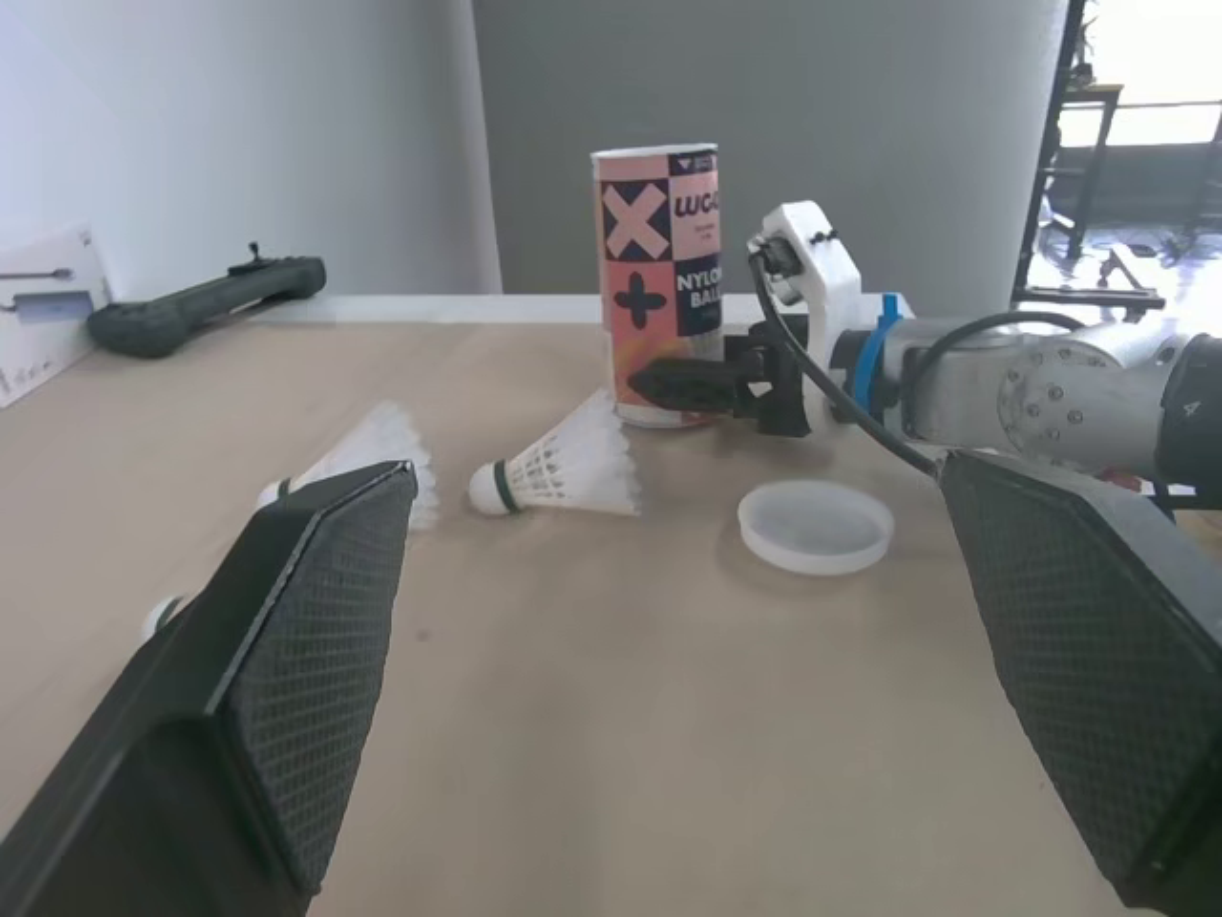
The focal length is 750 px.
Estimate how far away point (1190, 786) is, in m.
0.058
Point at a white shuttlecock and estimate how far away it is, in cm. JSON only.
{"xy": [579, 469], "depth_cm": 36.9}
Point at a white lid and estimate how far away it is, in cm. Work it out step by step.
Position in the image: (808, 526)
Edges: (741, 527), (892, 527)
Span in pixels = 892 - 741 = 151 px
Real span: about 6.9 cm
Depth = focal length * real span / span in pixels = 750 * 6.9 / 151 = 34.3 cm
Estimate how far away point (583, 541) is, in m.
0.353
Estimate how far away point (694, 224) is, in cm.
43.2
